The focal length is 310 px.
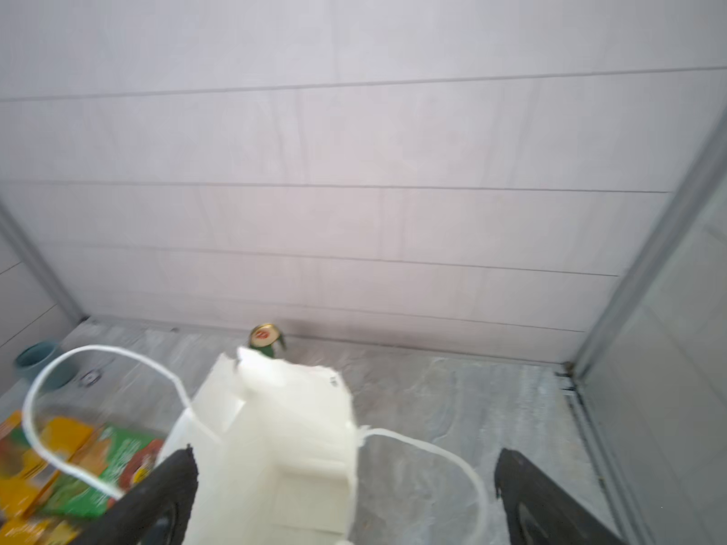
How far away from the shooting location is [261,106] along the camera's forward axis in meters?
0.46

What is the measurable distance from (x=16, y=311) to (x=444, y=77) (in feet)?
3.19

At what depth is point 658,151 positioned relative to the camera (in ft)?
1.42

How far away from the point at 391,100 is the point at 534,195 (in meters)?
0.25

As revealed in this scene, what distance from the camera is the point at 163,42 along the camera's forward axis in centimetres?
42.8

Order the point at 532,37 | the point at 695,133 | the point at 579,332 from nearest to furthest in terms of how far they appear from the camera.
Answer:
the point at 532,37 < the point at 695,133 < the point at 579,332

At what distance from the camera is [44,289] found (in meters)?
0.69

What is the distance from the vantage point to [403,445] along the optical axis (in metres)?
0.50

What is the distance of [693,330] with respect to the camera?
1.390ft

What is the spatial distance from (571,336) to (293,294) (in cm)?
56.3

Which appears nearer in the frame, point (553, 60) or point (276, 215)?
point (553, 60)

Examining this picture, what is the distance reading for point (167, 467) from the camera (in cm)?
7.8

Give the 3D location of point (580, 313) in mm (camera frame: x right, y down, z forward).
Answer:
(392, 73, 584)

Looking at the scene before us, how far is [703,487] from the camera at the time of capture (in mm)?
383

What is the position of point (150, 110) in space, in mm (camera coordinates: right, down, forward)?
(-340, -239, 480)

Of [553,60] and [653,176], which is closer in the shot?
[553,60]

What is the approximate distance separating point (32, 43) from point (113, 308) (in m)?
0.54
